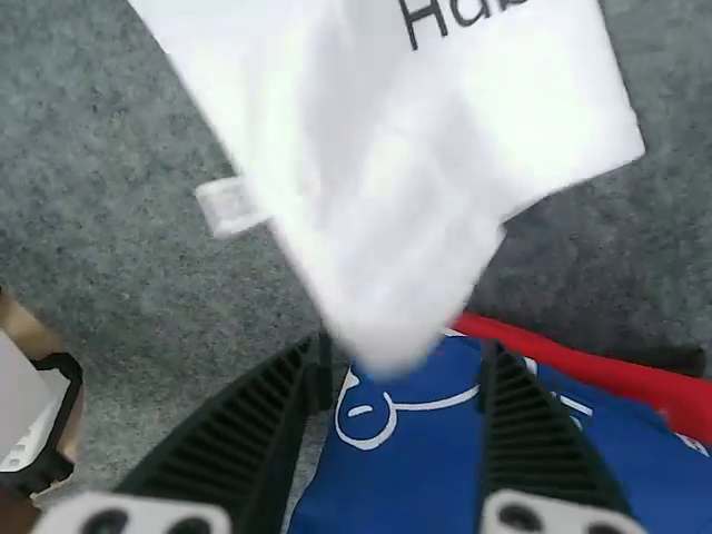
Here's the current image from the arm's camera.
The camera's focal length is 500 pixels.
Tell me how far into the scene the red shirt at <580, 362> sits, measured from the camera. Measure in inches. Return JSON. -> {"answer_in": 8.5}
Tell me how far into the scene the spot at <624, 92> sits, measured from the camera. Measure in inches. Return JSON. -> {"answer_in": 7.6}
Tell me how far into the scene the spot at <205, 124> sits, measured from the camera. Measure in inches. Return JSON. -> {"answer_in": 7.7}
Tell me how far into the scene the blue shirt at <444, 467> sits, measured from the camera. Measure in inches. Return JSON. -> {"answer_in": 7.9}
